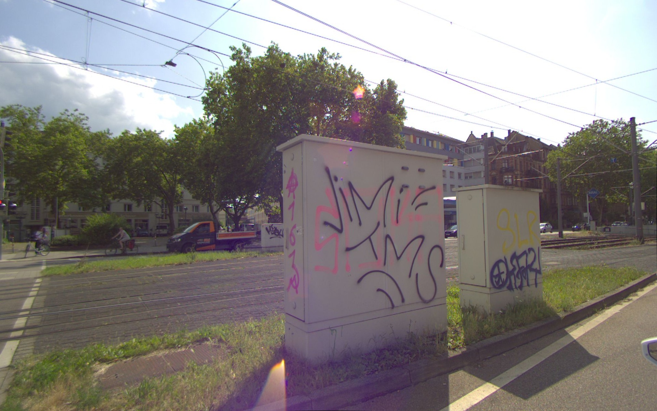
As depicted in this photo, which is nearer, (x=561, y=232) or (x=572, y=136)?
(x=561, y=232)

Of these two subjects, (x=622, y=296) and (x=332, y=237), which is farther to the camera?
(x=622, y=296)

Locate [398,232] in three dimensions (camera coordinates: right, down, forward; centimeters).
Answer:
(76, 27, 383)

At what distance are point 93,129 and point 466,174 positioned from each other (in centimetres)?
7017

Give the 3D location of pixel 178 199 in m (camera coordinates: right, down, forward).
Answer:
(-29.21, -1.62, 64.61)

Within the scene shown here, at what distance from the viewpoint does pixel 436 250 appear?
4149 millimetres

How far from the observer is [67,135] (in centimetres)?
4269

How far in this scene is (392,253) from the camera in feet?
12.3

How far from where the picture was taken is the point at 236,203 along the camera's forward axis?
5841cm

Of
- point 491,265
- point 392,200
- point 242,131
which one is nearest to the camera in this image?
point 392,200

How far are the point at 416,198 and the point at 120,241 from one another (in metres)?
21.9

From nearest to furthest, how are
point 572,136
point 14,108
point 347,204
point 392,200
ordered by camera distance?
point 347,204
point 392,200
point 14,108
point 572,136

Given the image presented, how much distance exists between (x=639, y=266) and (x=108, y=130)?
59.2 meters

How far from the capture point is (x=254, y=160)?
3043 cm

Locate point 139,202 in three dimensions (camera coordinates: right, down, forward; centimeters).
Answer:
(-4128, -107, 7269)

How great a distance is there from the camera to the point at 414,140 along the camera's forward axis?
65.9 m

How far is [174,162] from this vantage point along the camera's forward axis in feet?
186

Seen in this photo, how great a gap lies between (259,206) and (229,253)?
4963 centimetres

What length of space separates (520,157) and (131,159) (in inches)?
3001

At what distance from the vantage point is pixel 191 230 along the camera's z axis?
19281mm

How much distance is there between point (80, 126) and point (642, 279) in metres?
59.5

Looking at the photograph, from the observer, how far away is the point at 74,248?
22332 millimetres

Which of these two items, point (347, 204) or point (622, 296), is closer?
point (347, 204)
